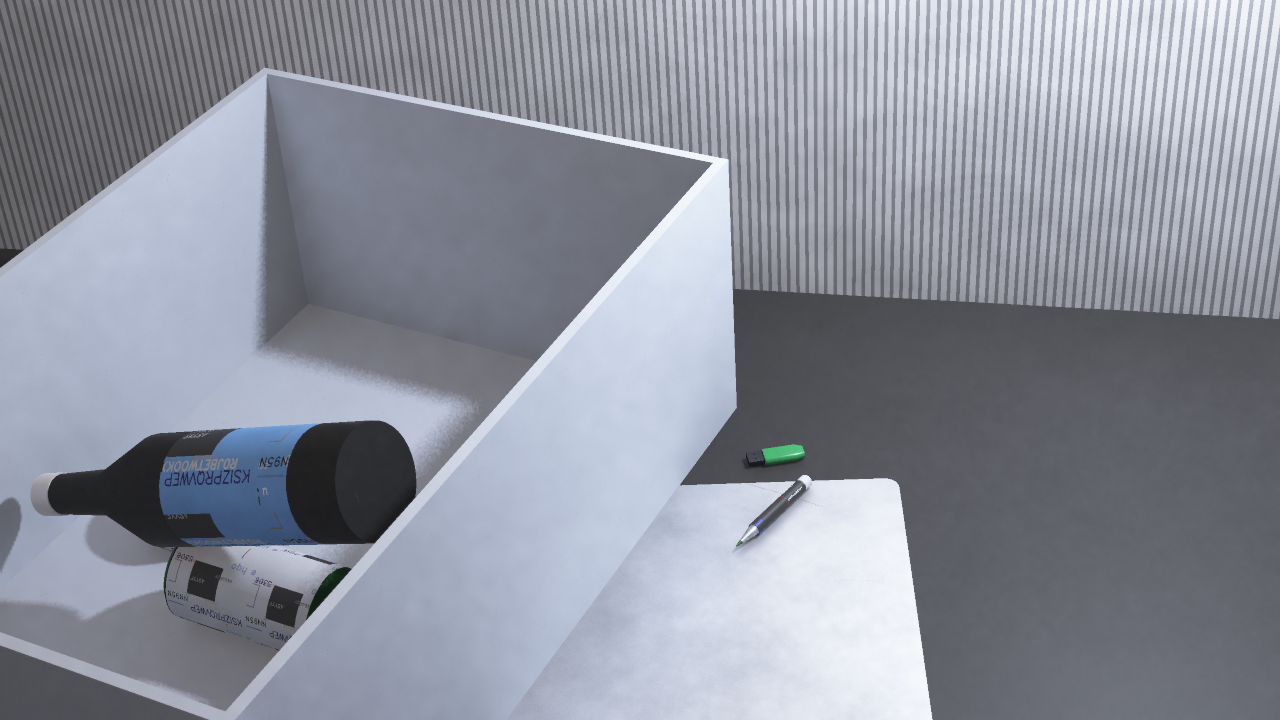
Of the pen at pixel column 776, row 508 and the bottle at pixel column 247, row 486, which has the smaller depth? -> bottle
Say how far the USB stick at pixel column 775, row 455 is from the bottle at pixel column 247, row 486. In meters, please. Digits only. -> 0.42
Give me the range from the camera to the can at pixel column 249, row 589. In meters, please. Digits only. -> 1.33
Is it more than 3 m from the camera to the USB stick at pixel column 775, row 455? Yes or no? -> no
